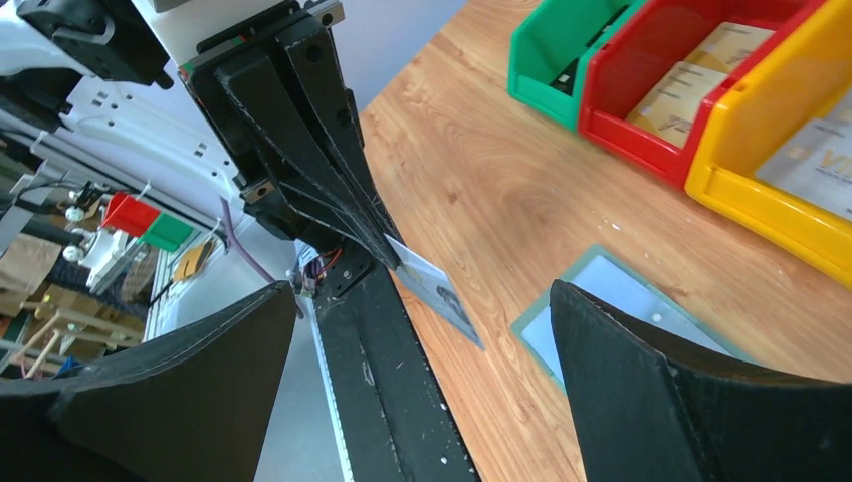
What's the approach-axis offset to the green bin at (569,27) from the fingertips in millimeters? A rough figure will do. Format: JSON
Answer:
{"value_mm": 389}
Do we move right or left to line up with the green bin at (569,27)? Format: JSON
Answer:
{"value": "right"}
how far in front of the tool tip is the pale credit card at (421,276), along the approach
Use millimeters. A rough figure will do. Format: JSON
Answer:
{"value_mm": 43}
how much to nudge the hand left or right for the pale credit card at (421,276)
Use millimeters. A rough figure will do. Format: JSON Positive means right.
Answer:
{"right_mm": 6}
